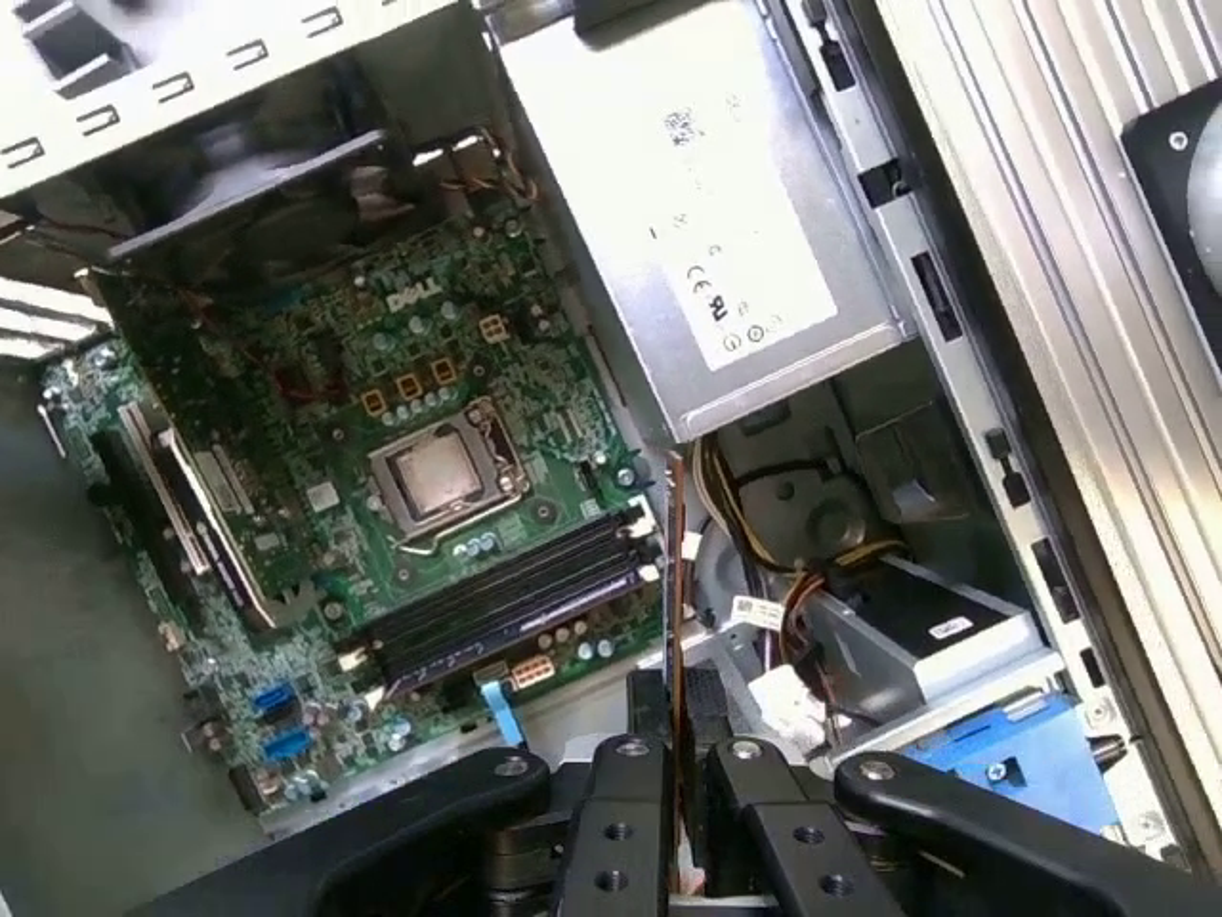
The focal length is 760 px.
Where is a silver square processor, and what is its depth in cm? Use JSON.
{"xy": [451, 472], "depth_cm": 36.3}
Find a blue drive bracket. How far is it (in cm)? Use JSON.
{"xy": [1028, 753], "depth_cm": 22.4}
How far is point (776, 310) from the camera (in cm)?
22.7
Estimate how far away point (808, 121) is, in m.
0.22
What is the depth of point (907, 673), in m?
0.24
